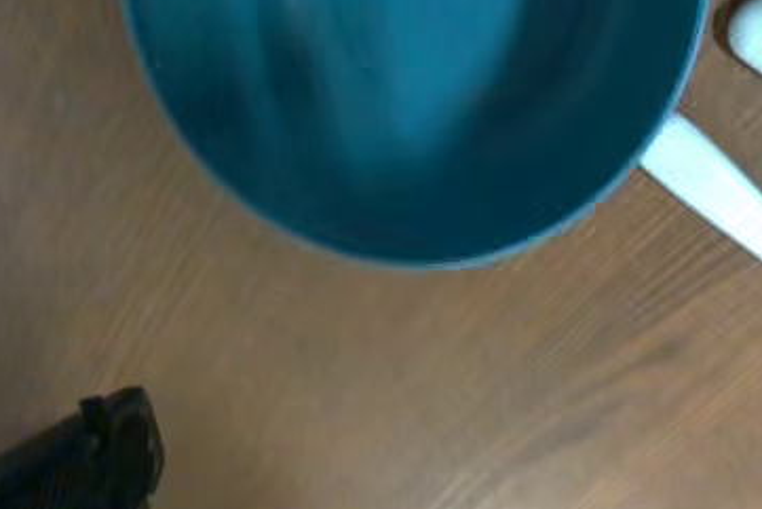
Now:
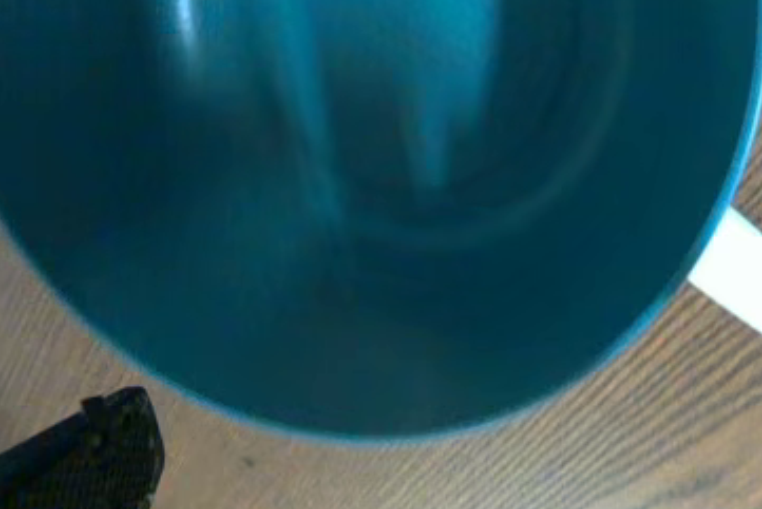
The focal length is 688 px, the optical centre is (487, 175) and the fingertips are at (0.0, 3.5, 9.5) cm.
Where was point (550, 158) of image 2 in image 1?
[560, 86]
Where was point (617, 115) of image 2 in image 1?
[611, 51]
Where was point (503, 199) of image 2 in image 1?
[522, 117]
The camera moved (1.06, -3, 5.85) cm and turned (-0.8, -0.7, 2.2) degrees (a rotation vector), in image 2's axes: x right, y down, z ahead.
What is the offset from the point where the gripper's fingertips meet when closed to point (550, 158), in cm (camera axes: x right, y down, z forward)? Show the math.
In image 1: (560, 86)
Lens distortion: small
Corrected for the turn = (560, 86) rotated by (0.8, 0.7, -2.2) degrees = (565, 73)
Disparity in y = 73 - 158 = -85 px
Pixels from centre = 73 - 175 = -102 px
Depth = (focal length * move down - pixels from centre * move ahead) / disparity = (688 * (-3) - (-102) * 5.85) / (-85) = (-2064 - (-596.7)) / (-85) = -1467.3 / (-85) = 17.3 cm
Right of the camera = (x - centre x) * depth / focal length = (550 - 487) * 17.3 / 688 = 1.6 cm
Down from the camera = (y - centre y) * depth / focal length = (158 - 175) * 17.3 / 688 = -0.4 cm
From the fingertips = (right, down, depth) - fingertips = (1.6, -0.4, 17.3) - (0.0, 3.5, 9.5) = (1.6, -3.9, 7.8) cm
Between the fingers? no
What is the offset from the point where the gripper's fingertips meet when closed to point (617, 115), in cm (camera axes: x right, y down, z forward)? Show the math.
In image 1: (611, 51)
Lens distortion: small
Corrected for the turn = (611, 51) rotated by (0.8, 0.7, -2.2) degrees = (615, 36)
Disparity in y = 36 - 115 = -79 px
Pixels from centre = 36 - 175 = -139 px
Depth = (focal length * move down - pixels from centre * move ahead) / disparity = (688 * (-3) - (-139) * 5.85) / (-79) = (-2064 - (-813.15)) / (-79) = -1250.85 / (-79) = 15.8 cm
Right of the camera = (x - centre x) * depth / focal length = (617 - 487) * 15.8 / 688 = 3.0 cm
Down from the camera = (y - centre y) * depth / focal length = (115 - 175) * 15.8 / 688 = -1.4 cm
From the fingertips = (right, down, depth) - fingertips = (3.0, -1.4, 15.8) - (0.0, 3.5, 9.5) = (3.0, -4.9, 6.3) cm
Between the fingers? no
